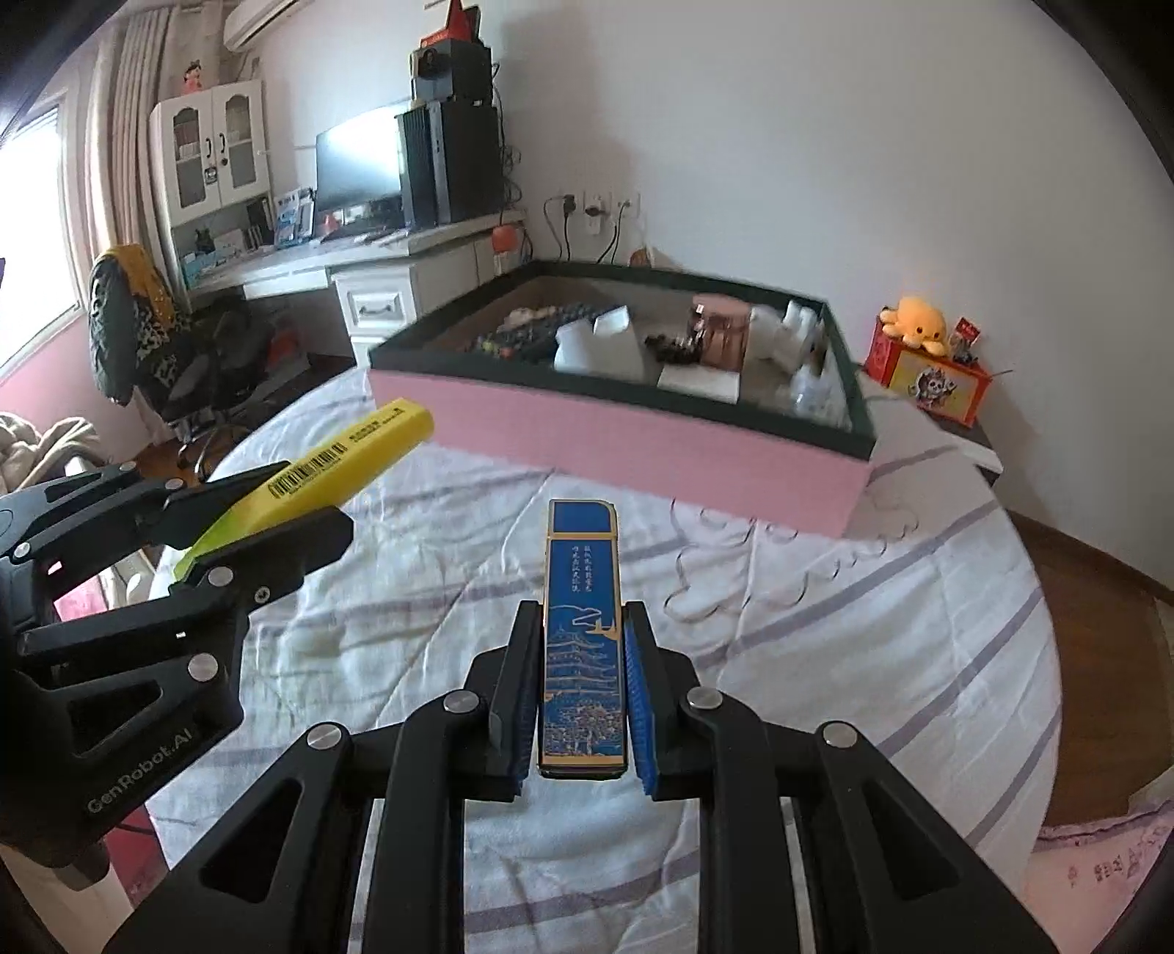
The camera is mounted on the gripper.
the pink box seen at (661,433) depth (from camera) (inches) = 8
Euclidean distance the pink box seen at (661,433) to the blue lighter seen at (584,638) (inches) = 5
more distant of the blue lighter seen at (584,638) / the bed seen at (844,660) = bed
